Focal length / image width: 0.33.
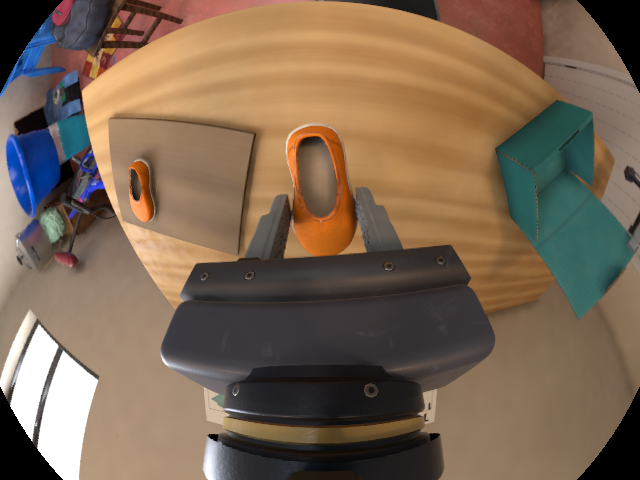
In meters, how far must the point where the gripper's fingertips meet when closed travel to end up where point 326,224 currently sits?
0.02

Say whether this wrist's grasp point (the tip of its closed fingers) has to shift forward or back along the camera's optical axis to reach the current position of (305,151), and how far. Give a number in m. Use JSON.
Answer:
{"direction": "back", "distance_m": 0.027}

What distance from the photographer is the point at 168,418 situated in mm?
274

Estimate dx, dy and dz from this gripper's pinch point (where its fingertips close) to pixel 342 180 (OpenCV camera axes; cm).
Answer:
(1.3, -0.9, -2.8)

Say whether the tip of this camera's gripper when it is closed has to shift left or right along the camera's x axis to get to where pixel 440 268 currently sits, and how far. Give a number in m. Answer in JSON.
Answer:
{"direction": "right", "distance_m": 0.041}

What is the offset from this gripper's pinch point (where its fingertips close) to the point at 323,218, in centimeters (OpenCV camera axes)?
(0.0, 1.5, -1.4)

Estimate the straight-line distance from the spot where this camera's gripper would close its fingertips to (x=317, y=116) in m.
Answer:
0.12

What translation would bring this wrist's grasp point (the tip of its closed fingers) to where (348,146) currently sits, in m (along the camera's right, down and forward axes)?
(0.032, -0.081, 0.071)

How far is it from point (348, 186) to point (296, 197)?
37mm

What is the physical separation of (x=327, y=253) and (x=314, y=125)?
0.10 metres

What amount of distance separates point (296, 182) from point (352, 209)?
0.148 feet

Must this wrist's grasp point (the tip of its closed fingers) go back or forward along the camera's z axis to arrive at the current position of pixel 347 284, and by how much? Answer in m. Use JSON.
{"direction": "back", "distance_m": 0.094}

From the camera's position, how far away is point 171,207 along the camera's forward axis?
271 millimetres

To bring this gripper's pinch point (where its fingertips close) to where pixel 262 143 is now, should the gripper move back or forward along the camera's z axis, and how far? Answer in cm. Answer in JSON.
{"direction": "forward", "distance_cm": 6.8}

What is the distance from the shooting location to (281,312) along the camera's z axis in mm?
60

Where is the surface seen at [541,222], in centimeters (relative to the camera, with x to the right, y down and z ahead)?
(39.1, -3.1, 22.6)

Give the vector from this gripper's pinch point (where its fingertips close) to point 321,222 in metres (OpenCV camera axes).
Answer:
(-0.001, 0.017, -0.012)

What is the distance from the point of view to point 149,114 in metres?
0.19

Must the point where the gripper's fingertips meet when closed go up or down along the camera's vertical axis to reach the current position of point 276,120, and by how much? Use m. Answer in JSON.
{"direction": "up", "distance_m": 0.107}

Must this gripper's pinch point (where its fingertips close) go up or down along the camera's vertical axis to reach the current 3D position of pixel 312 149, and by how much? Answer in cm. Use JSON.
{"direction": "up", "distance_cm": 3.1}
